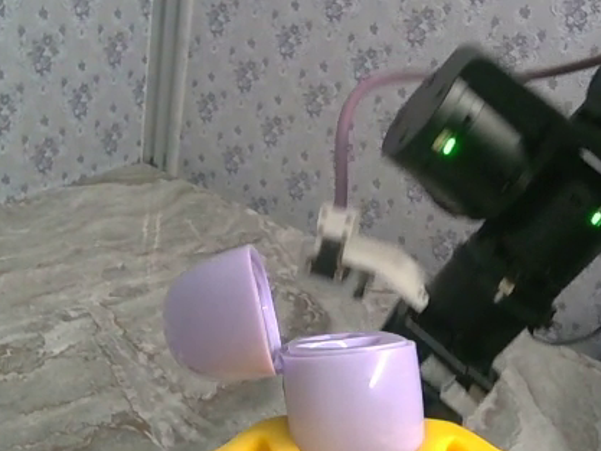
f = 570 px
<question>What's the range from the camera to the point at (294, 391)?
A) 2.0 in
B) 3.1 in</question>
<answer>B</answer>
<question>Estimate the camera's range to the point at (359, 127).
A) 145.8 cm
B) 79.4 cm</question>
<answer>B</answer>
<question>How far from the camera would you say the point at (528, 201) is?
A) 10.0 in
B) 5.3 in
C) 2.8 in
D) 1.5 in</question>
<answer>A</answer>
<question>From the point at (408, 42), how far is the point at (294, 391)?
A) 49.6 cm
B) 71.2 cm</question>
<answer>B</answer>
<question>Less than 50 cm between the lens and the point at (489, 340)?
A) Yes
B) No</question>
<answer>A</answer>
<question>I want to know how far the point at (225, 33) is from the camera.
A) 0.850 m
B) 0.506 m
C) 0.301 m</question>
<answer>A</answer>
